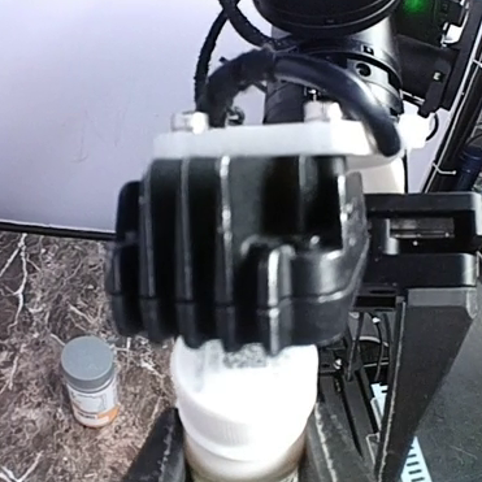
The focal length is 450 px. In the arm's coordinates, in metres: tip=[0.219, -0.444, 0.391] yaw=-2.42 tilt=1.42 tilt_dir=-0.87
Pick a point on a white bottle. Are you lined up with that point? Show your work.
White bottle: pixel (244, 400)
Spot straight below the gripper: (246, 424)
Error right in the picture: about -0.006 m
Error up in the picture: about -0.012 m, after correcting for the viewing angle (in raw pixels, the point is above the landing spot)
Picture right, in the arm's axes = (cos(yaw), sin(yaw)) = (cos(-2.42), sin(-2.42)) = (-0.751, -0.661)
Picture up, in the arm's axes = (-sin(yaw), cos(yaw)) = (0.661, -0.751)
Move = error right * picture right + error up * picture up = -0.006 * (-0.751, -0.661) + (-0.012) * (0.661, -0.751) = (-0.003, 0.013) m
New position = tip + move = (0.219, -0.444) + (-0.003, 0.013) = (0.216, -0.431) m
Distance to move = sqrt((-0.003)^2 + 0.013^2) = 0.013 m
Lined up (within 0.02 m)? 0.013 < 0.02, so yes
